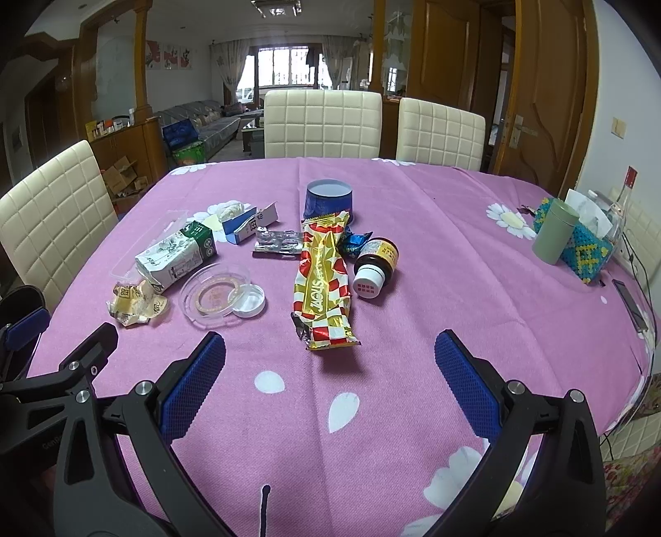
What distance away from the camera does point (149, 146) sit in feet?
5.532

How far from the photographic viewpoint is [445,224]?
1.362 feet

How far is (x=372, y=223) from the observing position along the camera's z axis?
406mm

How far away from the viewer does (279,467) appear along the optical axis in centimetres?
14.3

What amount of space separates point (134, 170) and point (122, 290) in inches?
94.66

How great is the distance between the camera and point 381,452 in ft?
0.511

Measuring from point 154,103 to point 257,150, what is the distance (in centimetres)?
197.4

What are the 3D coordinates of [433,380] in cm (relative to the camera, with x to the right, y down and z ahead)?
(9.6, 10.6, 20.5)

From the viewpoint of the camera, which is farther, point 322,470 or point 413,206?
point 413,206

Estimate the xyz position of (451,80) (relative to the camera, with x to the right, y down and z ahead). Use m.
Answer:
(0.971, -1.482, 1.470)

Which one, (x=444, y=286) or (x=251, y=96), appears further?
(x=251, y=96)

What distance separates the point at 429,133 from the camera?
80.4 centimetres

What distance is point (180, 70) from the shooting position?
291.2 centimetres

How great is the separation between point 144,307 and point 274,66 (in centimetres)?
625.1

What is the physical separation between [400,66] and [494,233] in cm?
200.3

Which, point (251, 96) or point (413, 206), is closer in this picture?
point (413, 206)

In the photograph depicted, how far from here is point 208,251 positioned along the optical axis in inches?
12.35

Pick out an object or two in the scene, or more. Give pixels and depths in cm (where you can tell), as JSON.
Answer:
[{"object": "snack wrapper", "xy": [324, 285], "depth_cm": 27.5}, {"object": "foil blister pack", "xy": [279, 242], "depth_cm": 34.6}, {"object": "blue round tin", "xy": [329, 200], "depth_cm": 36.3}, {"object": "green cup", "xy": [554, 236]}, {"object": "blue-white small box", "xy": [248, 225], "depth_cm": 35.0}, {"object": "beaded tissue box", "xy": [587, 252]}]
